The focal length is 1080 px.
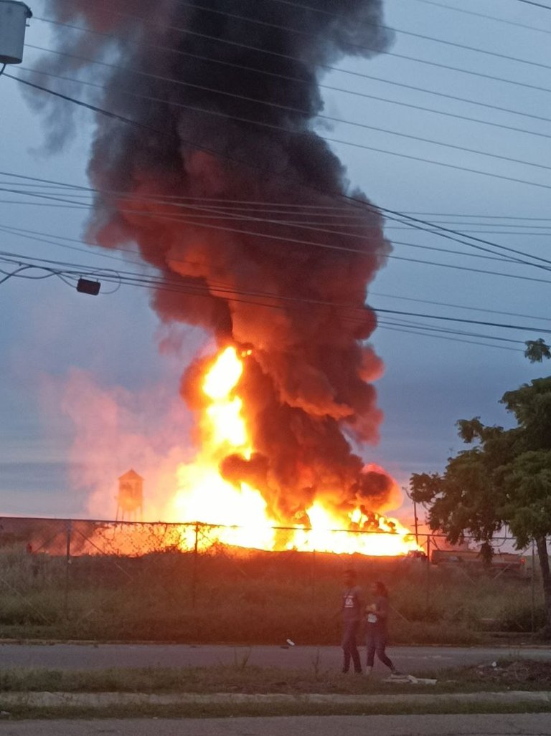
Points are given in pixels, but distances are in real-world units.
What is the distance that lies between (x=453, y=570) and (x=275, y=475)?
8.13 meters

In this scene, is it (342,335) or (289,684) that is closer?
(289,684)

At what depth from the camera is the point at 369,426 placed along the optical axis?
4141cm

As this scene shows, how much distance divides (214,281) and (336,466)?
9.05 m

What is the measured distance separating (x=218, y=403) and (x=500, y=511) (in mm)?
15952

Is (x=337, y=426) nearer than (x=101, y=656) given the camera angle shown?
No

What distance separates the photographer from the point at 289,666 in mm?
18125

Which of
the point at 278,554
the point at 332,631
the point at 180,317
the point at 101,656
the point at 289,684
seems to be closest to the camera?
the point at 289,684

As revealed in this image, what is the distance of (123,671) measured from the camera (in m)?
15.3

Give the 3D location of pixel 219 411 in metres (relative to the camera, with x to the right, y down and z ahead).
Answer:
(-2.10, 1.63, 40.12)

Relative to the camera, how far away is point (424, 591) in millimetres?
29656

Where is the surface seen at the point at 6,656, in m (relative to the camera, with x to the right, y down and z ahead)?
(-4.48, 4.79, 17.88)

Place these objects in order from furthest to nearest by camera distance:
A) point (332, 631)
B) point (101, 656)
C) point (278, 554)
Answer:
point (278, 554), point (332, 631), point (101, 656)

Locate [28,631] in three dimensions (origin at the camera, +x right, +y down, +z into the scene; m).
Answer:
(-5.04, 5.39, 21.94)

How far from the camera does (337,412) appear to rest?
3981cm

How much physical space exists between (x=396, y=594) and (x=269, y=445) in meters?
12.1

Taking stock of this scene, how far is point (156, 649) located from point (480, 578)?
1561 cm

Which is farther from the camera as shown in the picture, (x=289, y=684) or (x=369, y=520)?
(x=369, y=520)

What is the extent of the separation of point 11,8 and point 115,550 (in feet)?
45.9

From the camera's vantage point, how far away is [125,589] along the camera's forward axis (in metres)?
24.6

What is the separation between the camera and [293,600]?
26625 millimetres

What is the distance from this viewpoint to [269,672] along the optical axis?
16359 mm

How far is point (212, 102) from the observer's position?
34.5 metres
